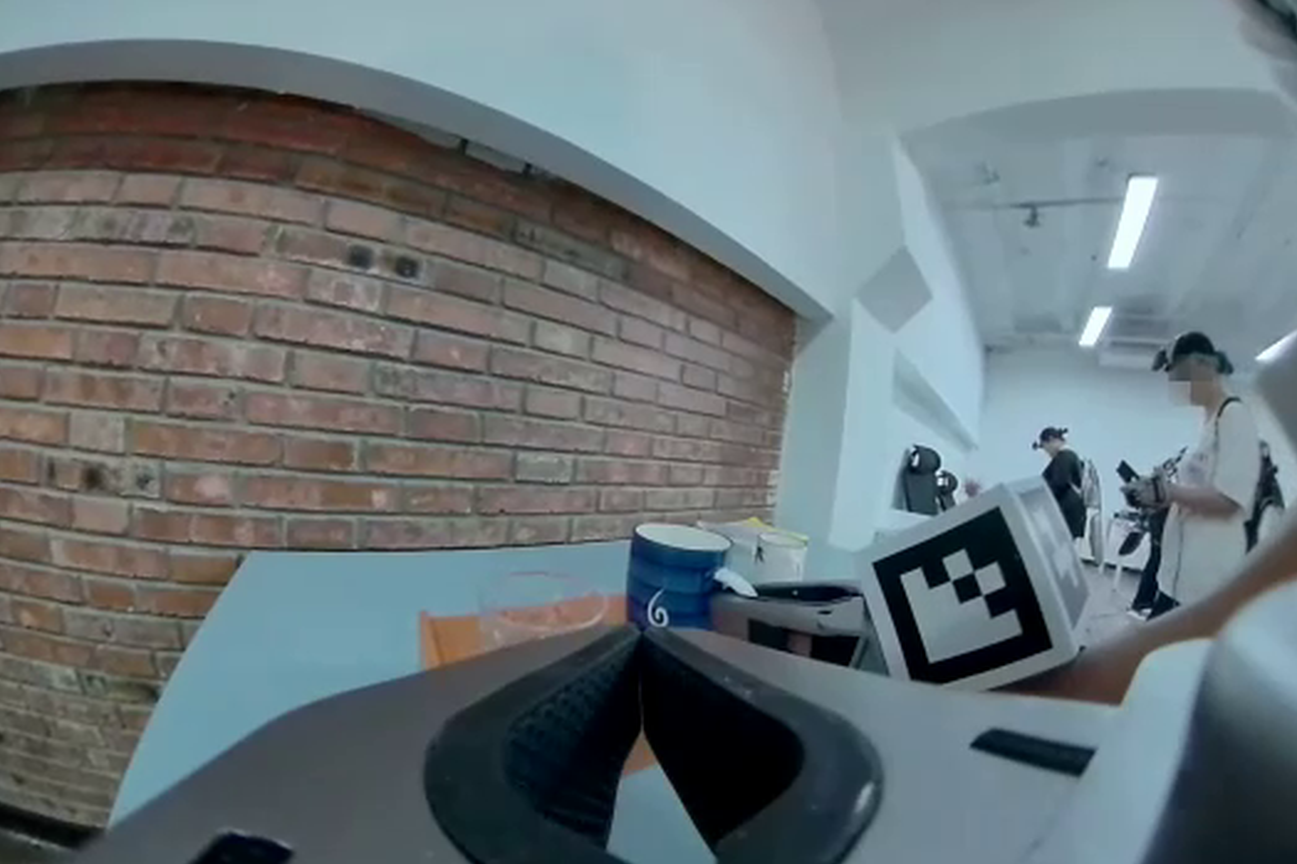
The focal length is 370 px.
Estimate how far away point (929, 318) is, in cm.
166.0
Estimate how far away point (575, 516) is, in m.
0.705
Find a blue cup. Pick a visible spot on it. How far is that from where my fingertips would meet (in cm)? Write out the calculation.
Where the fingertips would meet: pixel (657, 622), depth ≈ 11.0 cm
Blue cup: pixel (676, 565), depth ≈ 23.7 cm
Ahead = object depth − fingertip depth = 23.7 − 11.0 = 12.7 cm
Right of the fingertips ≈ 2.2 cm
Down from the fingertips ≈ 2.2 cm
Distance = √(ahead² + right² + down²) = √(12.7² + 2.2² + 2.2²) = 13.1 cm
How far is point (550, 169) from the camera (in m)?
0.538
